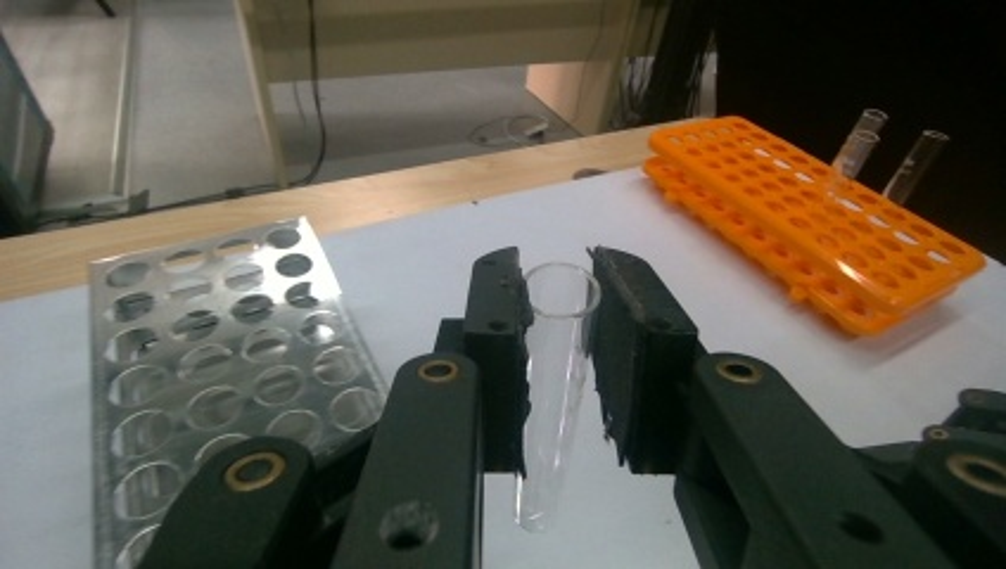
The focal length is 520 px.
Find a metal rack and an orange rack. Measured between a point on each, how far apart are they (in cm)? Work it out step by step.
Metal rack: pixel (224, 356), depth ≈ 21.1 cm
Orange rack: pixel (805, 224), depth ≈ 38.1 cm
Offset across the image ≈ 34.8 cm
Depth offset = 38.1 - 21.1 = 17.0 cm
Distance = sqrt(offset across the image^2 + depth offset^2) = sqrt(34.8^2 + 17.0^2) = 38.7 cm
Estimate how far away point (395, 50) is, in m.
1.424
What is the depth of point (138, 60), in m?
2.188
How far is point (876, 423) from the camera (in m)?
0.310
